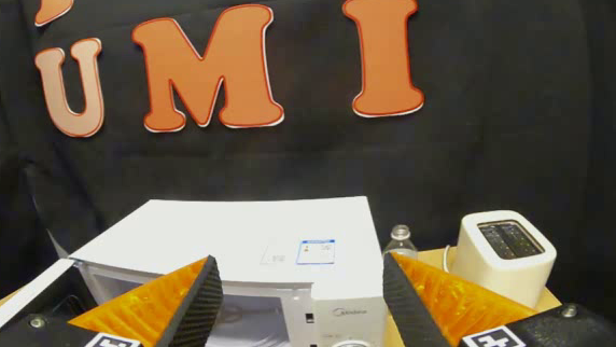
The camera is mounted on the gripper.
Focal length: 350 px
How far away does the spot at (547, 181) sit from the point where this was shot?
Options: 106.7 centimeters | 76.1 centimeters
76.1 centimeters
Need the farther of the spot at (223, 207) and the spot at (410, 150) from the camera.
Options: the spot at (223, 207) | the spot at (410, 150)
the spot at (410, 150)
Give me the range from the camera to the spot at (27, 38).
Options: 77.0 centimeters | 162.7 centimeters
77.0 centimeters
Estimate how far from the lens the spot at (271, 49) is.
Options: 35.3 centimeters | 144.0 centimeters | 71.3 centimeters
71.3 centimeters
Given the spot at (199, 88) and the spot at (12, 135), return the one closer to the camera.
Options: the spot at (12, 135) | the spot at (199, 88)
the spot at (199, 88)
